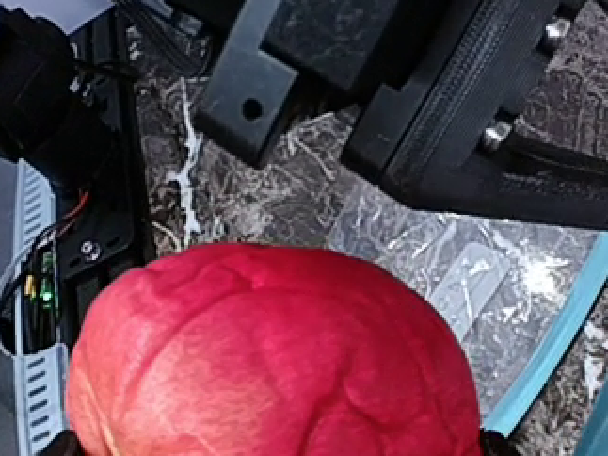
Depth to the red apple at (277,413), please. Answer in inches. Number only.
2.9
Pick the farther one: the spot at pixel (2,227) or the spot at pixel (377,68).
spot at pixel (2,227)
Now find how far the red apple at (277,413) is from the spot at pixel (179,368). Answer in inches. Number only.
0.5
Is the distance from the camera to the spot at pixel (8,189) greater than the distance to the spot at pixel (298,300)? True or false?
True.
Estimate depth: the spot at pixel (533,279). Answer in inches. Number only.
12.0
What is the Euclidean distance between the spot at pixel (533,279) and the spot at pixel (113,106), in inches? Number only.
14.3
